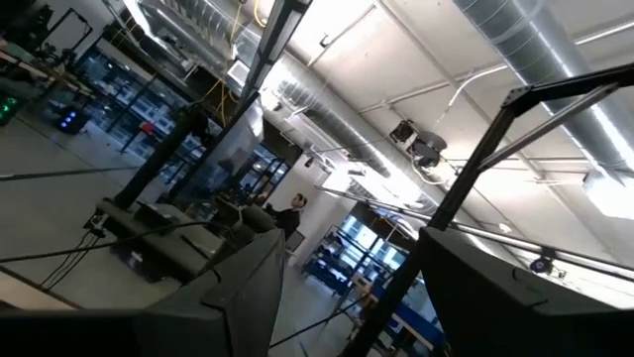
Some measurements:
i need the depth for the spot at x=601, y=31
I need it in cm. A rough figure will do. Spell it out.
one hundred eighty-five centimetres
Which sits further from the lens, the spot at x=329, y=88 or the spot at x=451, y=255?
the spot at x=329, y=88
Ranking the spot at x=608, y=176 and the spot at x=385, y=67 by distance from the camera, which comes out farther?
the spot at x=385, y=67
